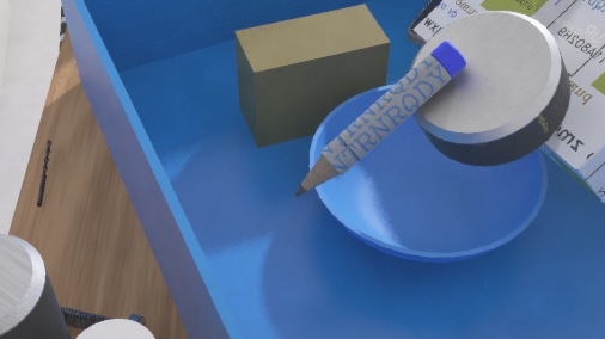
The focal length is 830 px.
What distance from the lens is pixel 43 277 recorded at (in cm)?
33.7

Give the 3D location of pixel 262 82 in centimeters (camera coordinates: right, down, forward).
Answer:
(-2.5, -5.5, 52.1)

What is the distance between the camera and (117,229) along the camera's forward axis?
519 millimetres

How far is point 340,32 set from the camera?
0.539m

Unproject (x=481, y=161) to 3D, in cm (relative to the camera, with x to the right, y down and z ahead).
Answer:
(9.6, -0.4, 44.8)

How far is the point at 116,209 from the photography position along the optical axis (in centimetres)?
53.0

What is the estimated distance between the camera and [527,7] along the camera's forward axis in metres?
0.505

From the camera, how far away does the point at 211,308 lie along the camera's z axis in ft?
1.163

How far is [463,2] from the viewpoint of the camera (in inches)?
21.32

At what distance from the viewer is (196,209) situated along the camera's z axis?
52.6cm

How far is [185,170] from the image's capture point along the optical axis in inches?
21.61

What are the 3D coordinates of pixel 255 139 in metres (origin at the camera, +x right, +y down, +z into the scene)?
(-0.032, -0.021, 0.562)
